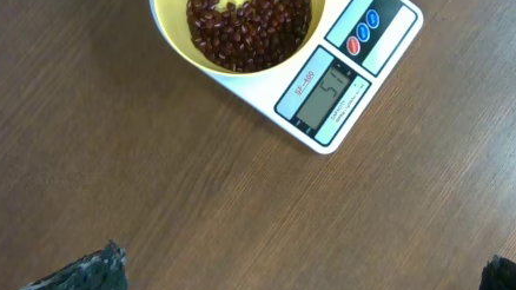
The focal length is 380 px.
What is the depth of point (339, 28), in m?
0.321
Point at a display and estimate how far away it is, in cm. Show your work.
Location: (328, 91)
Edge pixels: (305, 123), (341, 72)
Size in pixels = sqrt((341 - 305)^2 + (123 - 72)^2) = 62 px
Real size: about 5.2 cm
Depth = focal length * real size / size in pixels = 380 * 5.2 / 62 = 31.9 cm
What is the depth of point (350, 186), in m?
0.331
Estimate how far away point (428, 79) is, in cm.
34.1
